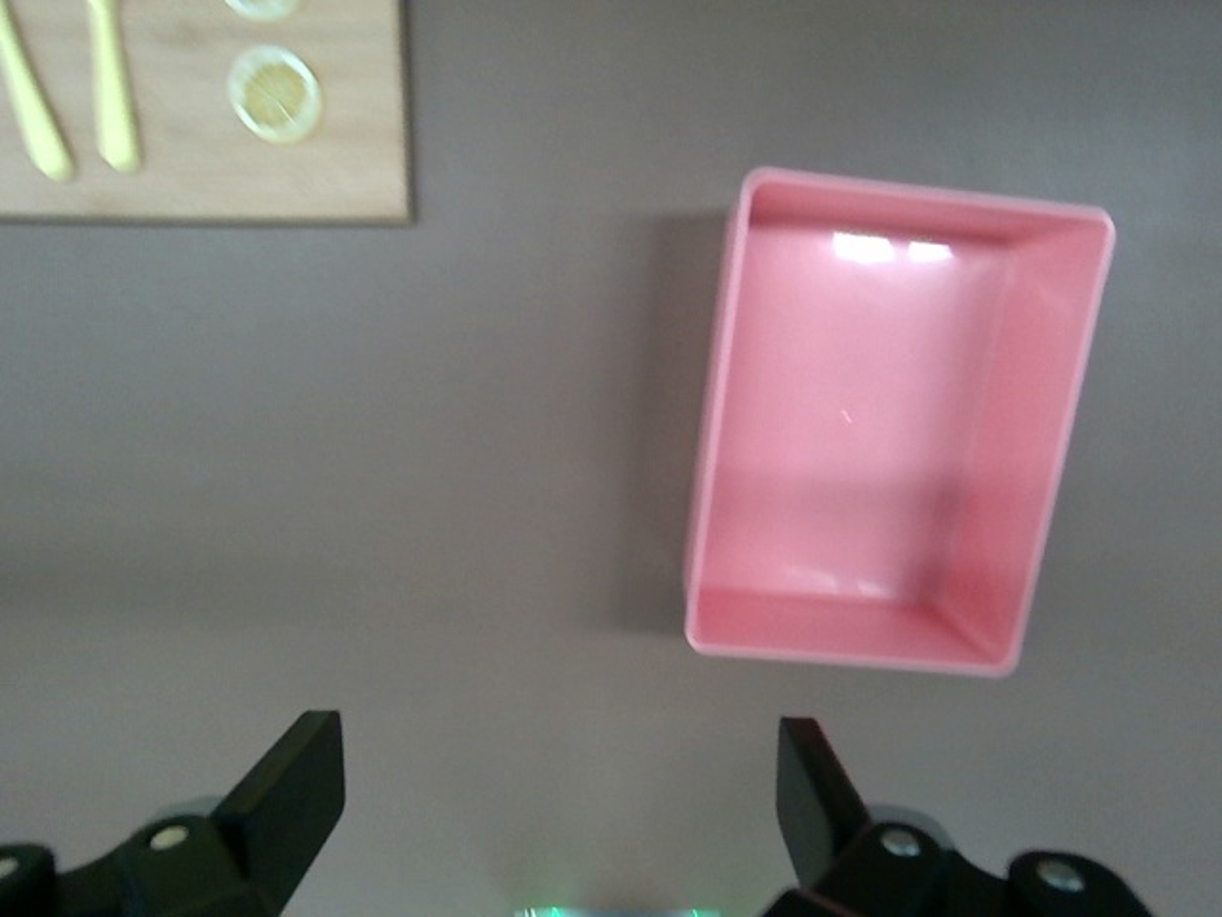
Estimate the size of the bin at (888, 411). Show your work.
Actual span ≈ 32.3 cm
Edge pixels: (866, 664), (926, 190)
Span in pixels = sqrt((926 - 866)^2 + (664 - 190)^2) = 478 px
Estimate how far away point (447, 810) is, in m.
0.649
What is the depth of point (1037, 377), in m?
0.525
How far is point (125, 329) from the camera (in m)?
0.555
